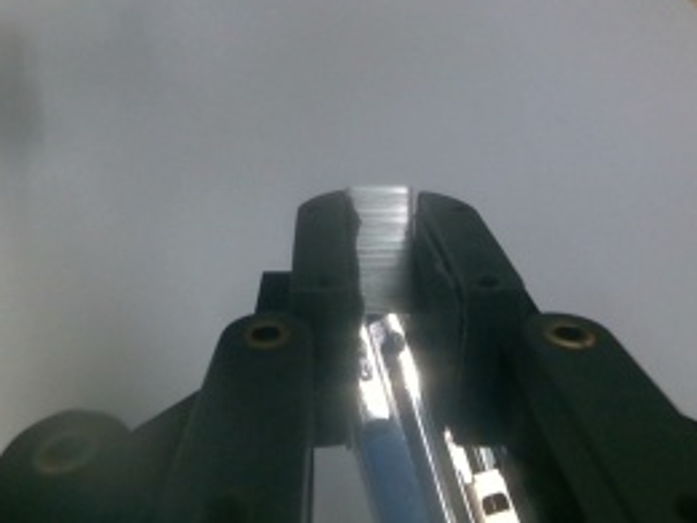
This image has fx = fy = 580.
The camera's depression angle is 60°.
